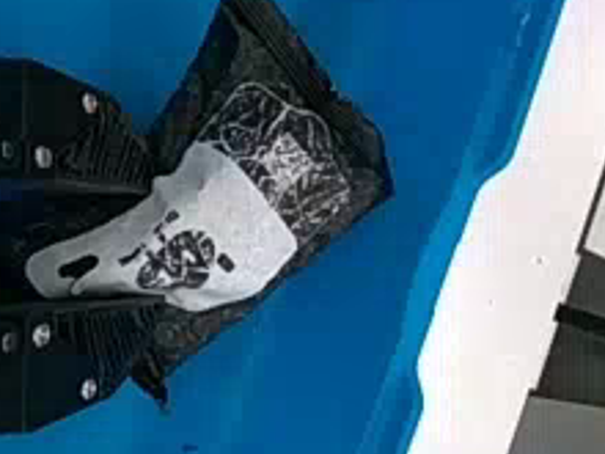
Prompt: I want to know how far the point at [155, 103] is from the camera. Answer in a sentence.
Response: Looking through the camera, the point at [155, 103] is about 0.219 m away.

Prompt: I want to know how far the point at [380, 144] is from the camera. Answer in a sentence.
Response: Looking through the camera, the point at [380, 144] is about 0.205 m away.

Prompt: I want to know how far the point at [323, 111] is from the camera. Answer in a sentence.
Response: Looking through the camera, the point at [323, 111] is about 0.194 m away.

